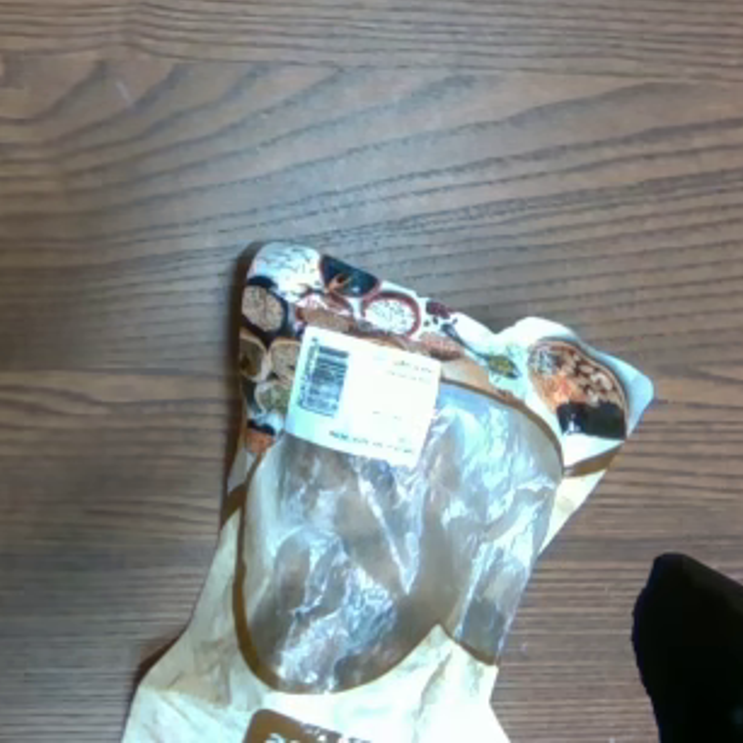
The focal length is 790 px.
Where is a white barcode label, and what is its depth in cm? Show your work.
Position in the image: (366, 383)
Edge pixels: (297, 380), (432, 417)
Size in pixels = sqrt((432 - 297)^2 + (417 - 380)^2) = 140 px
Actual size: about 4.8 cm
Depth = focal length * actual size / size in pixels = 790 * 4.8 / 140 = 27.1 cm
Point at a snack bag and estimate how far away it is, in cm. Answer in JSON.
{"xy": [436, 429], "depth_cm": 27.1}
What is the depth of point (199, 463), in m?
0.313
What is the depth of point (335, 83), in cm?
31.3
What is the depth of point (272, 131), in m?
0.311
